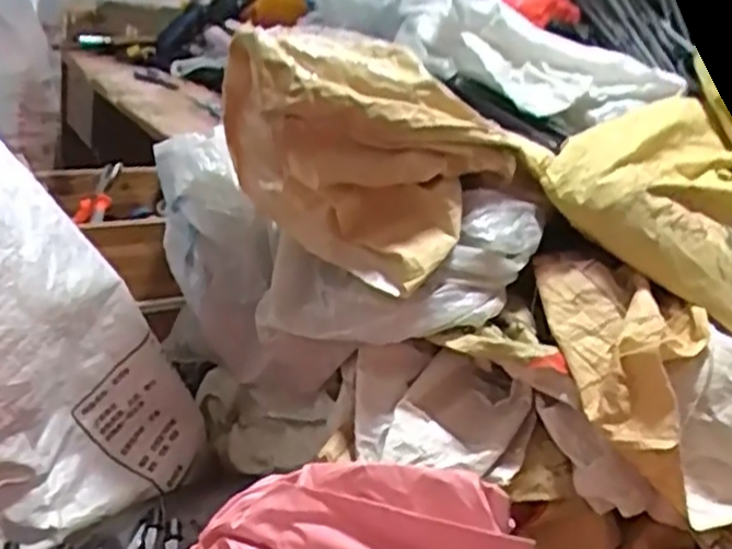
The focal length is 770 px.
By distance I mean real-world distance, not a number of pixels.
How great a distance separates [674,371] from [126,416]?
52.8cm

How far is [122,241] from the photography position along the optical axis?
38.55 inches

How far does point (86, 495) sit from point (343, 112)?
42.9 centimetres

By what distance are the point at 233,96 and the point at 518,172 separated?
286 mm

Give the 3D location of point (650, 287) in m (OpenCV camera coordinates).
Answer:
(0.272, 0.012, 0.733)

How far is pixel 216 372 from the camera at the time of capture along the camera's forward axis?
926mm

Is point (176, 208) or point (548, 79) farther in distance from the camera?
point (548, 79)

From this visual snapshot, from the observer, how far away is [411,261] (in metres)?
0.70

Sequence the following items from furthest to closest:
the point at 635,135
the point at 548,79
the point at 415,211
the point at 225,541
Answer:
1. the point at 548,79
2. the point at 635,135
3. the point at 415,211
4. the point at 225,541

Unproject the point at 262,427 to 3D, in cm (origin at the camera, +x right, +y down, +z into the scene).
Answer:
(-11.7, 17.2, 86.4)

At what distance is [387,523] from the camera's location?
0.62 meters

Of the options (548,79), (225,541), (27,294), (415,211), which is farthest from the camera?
(548,79)

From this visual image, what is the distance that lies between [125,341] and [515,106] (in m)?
0.52

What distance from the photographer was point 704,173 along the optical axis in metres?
0.81

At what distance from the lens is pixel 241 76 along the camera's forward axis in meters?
0.67

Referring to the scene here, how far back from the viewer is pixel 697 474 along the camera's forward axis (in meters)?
0.70

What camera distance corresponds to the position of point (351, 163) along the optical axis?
2.267ft

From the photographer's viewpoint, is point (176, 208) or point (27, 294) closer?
point (27, 294)

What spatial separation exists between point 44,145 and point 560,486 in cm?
182.6

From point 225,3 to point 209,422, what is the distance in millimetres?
996

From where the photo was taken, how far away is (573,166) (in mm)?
753

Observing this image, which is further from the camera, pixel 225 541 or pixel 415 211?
pixel 415 211

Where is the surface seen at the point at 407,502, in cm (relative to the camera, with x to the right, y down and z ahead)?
(3.4, 18.8, 63.2)
